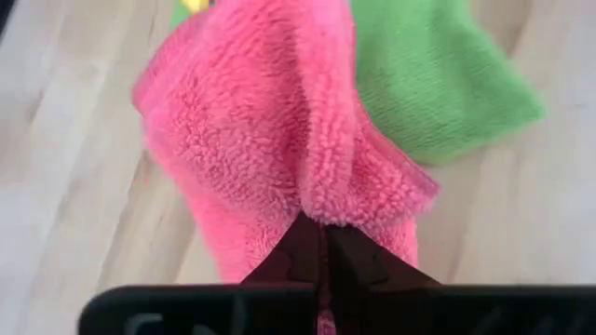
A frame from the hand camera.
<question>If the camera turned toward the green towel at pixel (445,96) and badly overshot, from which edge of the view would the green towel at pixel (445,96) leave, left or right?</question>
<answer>Left</answer>
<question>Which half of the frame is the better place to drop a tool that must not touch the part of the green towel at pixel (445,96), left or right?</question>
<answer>Left</answer>
